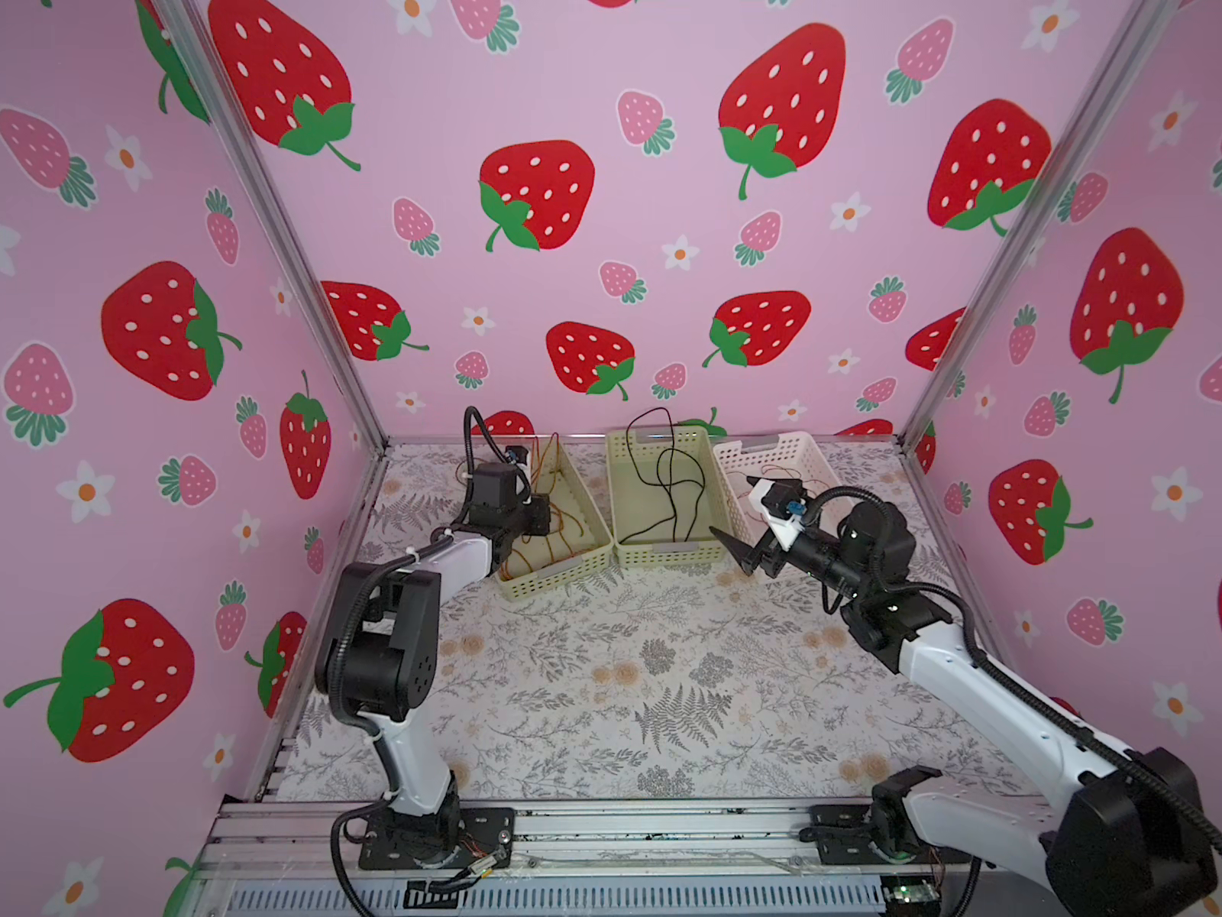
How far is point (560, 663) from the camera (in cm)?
91.6
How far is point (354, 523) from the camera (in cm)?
114.8
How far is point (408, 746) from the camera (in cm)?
57.3
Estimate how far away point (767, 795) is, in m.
0.792
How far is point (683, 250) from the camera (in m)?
0.947
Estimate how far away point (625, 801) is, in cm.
79.5
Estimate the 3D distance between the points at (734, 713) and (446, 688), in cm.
45.6
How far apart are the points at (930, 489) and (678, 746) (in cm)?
79.8
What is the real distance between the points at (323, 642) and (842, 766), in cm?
72.2
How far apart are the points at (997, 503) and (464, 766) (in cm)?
99.0
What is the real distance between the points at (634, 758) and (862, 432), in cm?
88.0
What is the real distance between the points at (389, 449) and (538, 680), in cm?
65.1
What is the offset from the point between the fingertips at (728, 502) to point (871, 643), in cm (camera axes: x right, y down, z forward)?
12.1, 14.8, -15.6
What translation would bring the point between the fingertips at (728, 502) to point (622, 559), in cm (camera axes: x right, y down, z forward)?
-14.0, 10.7, 24.7
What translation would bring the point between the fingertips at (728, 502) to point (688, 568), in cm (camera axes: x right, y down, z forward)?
-1.7, 12.6, 27.7
